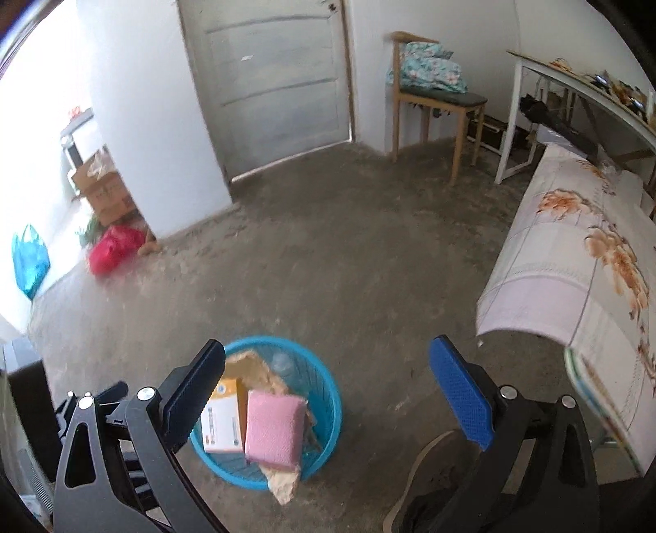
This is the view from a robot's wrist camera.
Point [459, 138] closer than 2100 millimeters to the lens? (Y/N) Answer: Y
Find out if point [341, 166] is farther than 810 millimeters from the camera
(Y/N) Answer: Y
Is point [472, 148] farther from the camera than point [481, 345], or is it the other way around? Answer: point [472, 148]
